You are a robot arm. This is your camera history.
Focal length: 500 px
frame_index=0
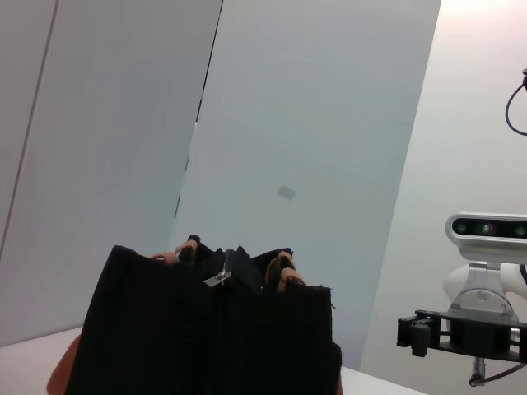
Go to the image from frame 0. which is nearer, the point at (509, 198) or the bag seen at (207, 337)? the bag seen at (207, 337)
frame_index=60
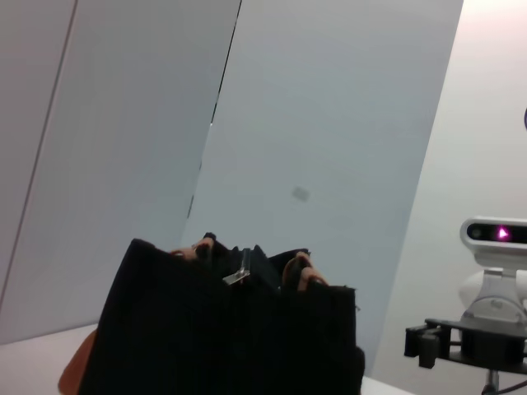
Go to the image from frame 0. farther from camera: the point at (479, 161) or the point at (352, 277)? the point at (479, 161)
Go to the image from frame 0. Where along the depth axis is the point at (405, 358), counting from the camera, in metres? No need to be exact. 2.0 metres
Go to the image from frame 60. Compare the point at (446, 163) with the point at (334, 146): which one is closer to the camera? the point at (334, 146)
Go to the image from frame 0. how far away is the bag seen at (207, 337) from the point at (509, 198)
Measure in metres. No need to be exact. 1.9 metres
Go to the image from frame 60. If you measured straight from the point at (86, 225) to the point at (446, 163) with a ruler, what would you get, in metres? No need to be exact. 1.6 metres
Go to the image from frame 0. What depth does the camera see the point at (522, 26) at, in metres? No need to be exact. 1.8 metres
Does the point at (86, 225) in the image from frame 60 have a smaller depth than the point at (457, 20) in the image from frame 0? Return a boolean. true
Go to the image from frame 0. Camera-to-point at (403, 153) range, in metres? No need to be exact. 0.9 metres
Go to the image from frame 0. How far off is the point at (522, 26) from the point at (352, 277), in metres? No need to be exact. 1.4 metres
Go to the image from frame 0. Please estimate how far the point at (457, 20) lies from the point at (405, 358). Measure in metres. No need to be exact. 1.3 metres
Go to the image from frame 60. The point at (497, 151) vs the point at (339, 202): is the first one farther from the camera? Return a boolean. true
